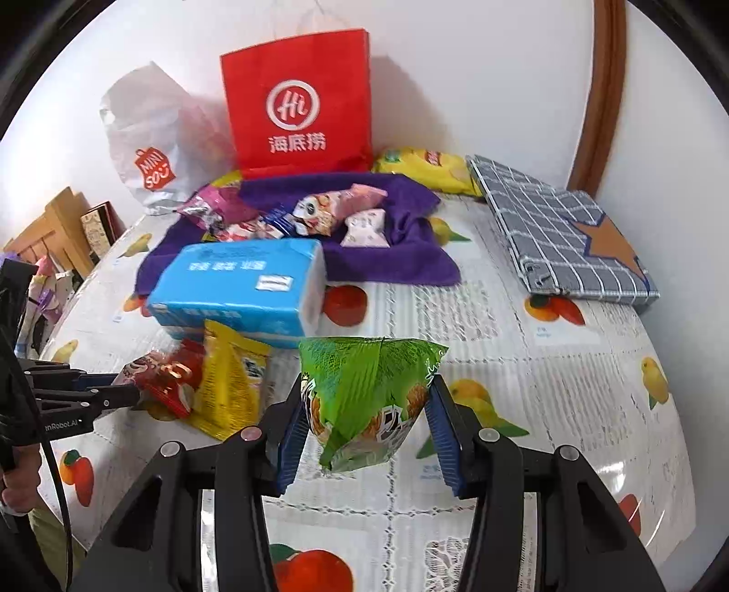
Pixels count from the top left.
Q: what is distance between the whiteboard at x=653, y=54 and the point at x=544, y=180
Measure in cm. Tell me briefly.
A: I can't see the whiteboard here.
